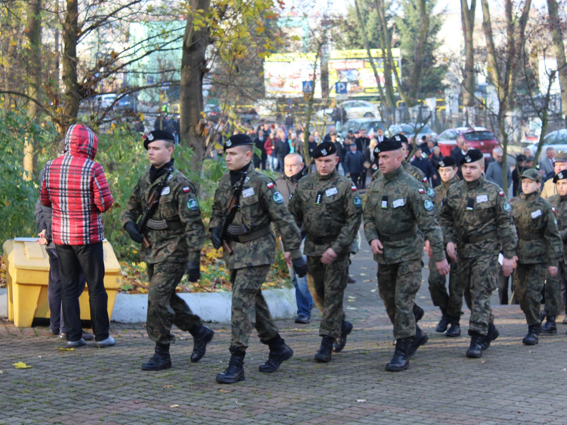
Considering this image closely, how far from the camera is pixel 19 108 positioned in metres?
21.0

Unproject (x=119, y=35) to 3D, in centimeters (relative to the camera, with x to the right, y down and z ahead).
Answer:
(-322, -348, 2804)

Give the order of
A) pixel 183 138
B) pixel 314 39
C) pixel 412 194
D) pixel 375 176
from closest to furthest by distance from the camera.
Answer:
pixel 412 194
pixel 375 176
pixel 183 138
pixel 314 39

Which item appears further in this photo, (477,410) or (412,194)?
(412,194)

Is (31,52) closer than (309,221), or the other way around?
(309,221)

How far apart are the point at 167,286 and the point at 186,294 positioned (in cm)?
459

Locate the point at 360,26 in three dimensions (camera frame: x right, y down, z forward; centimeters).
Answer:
(386, -933, 7129)

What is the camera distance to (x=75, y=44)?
80.5 feet

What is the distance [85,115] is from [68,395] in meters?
15.7

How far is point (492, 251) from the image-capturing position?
45.9 feet

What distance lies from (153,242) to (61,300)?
201cm

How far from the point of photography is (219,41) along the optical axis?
2381cm

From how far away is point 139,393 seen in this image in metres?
10.7

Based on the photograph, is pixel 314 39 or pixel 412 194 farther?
pixel 314 39

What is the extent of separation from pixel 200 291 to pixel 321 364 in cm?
466

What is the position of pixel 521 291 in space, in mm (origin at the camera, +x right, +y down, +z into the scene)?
(2617, 870, 15615)

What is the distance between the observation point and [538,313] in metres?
15.2

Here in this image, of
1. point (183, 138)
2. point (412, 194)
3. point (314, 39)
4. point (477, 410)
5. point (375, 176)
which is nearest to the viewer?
point (477, 410)

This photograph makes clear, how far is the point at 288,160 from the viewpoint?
18076mm

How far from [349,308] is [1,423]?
34.0 feet

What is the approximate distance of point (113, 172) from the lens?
21.0 m

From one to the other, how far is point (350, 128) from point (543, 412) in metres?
56.2

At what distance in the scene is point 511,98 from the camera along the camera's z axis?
129ft
